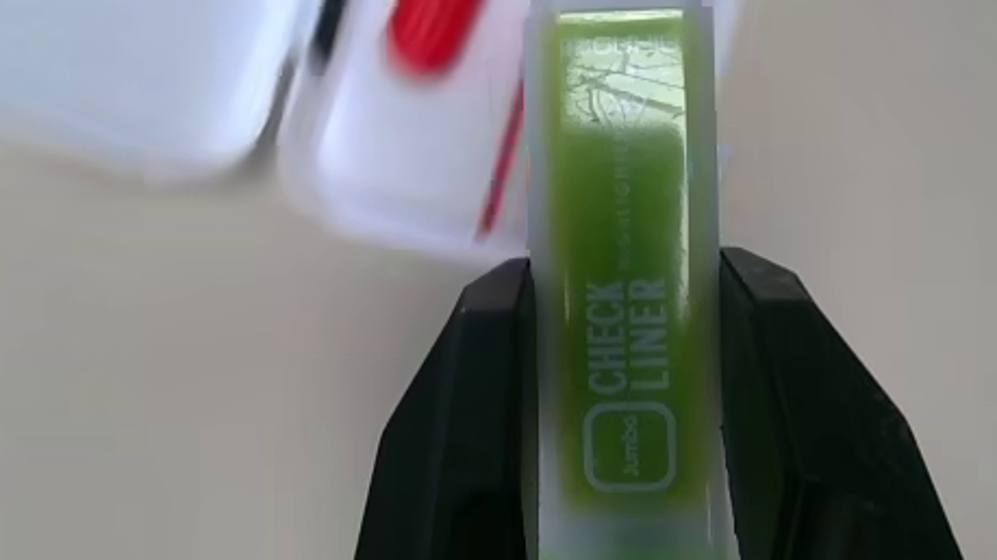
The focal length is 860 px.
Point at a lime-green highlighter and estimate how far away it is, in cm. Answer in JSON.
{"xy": [620, 70], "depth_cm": 11.2}
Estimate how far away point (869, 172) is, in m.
0.181
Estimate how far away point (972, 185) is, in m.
0.177
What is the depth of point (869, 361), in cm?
17.6
